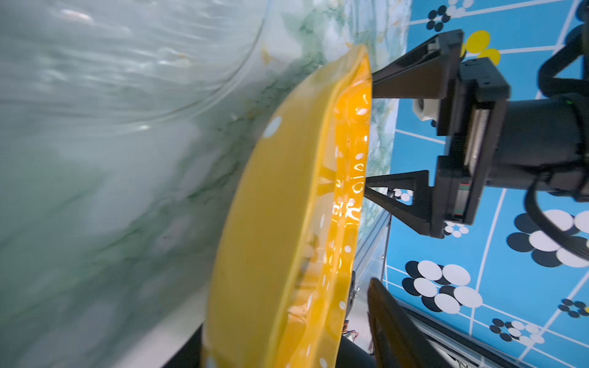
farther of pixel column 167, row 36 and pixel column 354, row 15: Pixel column 354, row 15
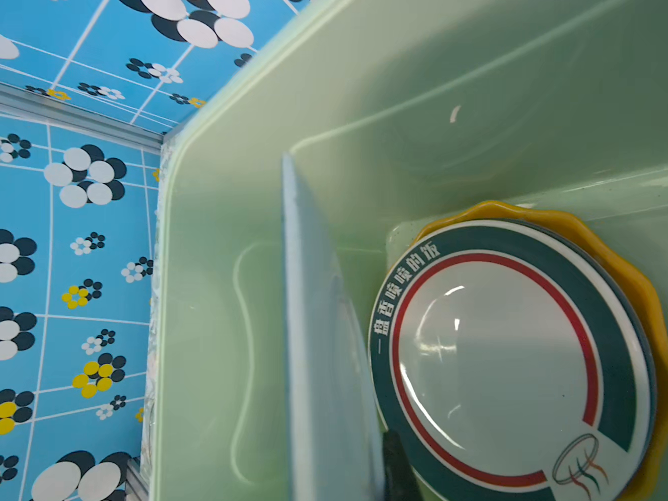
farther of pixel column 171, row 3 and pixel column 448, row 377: Pixel column 171, row 3
